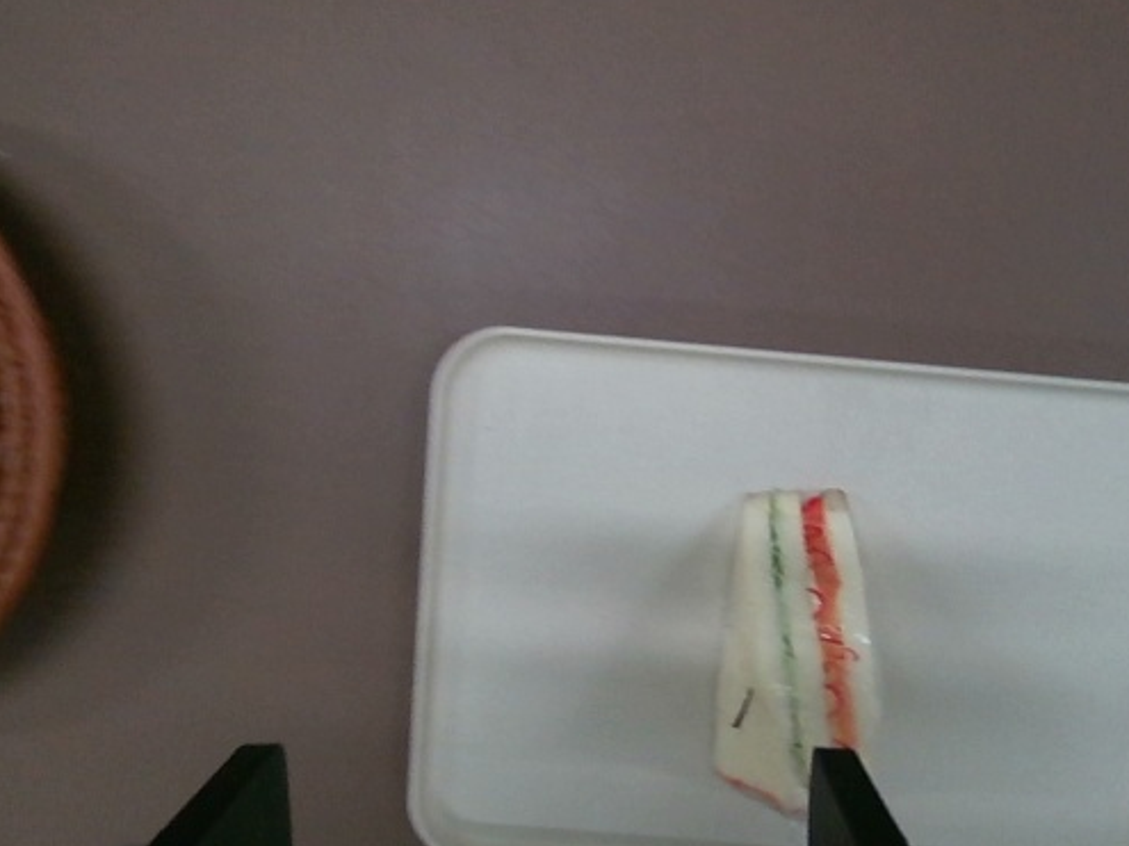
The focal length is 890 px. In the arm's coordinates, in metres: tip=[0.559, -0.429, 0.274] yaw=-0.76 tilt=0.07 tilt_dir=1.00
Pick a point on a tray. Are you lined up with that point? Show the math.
Tray: at (1043, 518)
Spot straight below the gripper: (601, 532)
Offset right in the picture ≈ 0.212 m
Offset up in the picture ≈ 0.004 m
Picture right, in the arm's axes = (cos(yaw), sin(yaw)) = (cos(-0.76), sin(-0.76)) = (0.725, -0.689)
Picture up, in the arm's axes = (-sin(yaw), cos(yaw)) = (0.689, 0.725)
Move = offset right × picture right + offset up × picture up = 0.212 × (0.725, -0.689) + 0.004 × (0.689, 0.725) = (0.156, -0.143) m
New position = tip + move = (0.559, -0.429) + (0.156, -0.143) = (0.715, -0.572) m
Length of the move = √(0.156² + (-0.143)²) = 0.212 m
Lined up (within 0.02 m)? 0.212 ≥ 0.02, so no
